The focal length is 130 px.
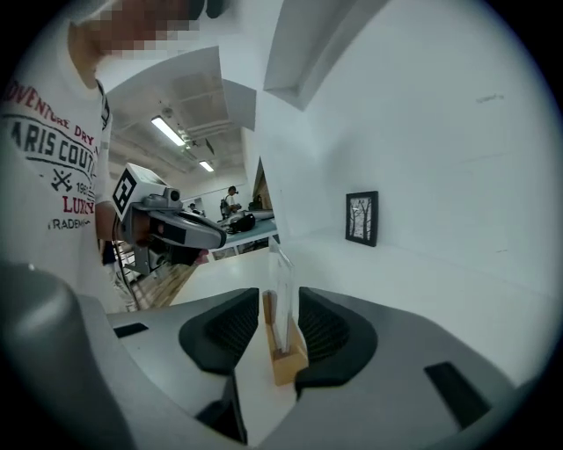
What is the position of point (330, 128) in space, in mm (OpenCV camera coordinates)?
(181, -339, 398)

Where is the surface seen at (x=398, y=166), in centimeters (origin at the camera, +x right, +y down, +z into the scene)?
(26.7, -12.8, 22.4)

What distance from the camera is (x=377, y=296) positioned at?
179 mm

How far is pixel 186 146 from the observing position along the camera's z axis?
8.474 ft

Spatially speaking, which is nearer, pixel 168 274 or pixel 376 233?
pixel 376 233

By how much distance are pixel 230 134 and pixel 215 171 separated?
2023mm

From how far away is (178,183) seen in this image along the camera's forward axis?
4423 mm

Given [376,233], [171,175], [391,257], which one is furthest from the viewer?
[171,175]

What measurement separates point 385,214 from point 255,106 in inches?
31.27

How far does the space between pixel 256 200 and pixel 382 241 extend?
102.82 inches

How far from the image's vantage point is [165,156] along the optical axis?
294.6cm

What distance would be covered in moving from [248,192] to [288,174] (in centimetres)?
509.3

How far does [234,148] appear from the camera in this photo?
13.134 ft

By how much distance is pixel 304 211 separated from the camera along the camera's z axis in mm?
564

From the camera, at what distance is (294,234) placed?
1.866 feet

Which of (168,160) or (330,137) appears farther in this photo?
(168,160)

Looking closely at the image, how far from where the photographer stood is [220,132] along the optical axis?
2.496 meters
